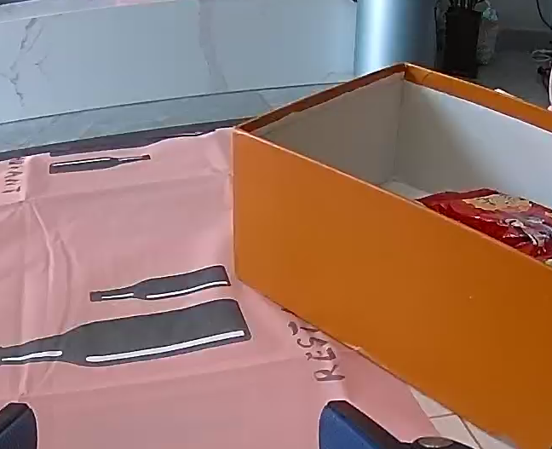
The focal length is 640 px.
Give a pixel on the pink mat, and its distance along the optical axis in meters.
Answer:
[107,376], 0.373 meters

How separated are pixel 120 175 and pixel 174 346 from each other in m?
0.238

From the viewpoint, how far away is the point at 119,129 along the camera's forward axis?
1671mm

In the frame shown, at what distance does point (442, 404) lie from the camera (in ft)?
1.180

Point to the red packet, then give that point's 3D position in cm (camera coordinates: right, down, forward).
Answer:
(508,222), at (16.1, -0.3, 41.8)

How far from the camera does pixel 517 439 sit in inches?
12.78

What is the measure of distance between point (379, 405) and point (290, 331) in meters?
0.081

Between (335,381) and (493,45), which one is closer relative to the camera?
(335,381)

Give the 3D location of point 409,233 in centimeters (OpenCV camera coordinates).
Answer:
(7.1, 0.4, 33.3)

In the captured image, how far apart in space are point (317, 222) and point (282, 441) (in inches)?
5.08

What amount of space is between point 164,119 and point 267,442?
148.7 centimetres

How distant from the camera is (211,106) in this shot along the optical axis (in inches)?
71.31

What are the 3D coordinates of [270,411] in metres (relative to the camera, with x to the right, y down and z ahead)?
(-0.002, 0.107, 0.355)

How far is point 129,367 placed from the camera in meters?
0.379

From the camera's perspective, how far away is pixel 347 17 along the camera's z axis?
1.899 meters

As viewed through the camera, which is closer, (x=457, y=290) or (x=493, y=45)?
(x=457, y=290)

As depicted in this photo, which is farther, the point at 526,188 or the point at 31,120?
the point at 31,120

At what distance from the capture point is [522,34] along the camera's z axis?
244.0 centimetres

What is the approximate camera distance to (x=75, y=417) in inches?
13.44
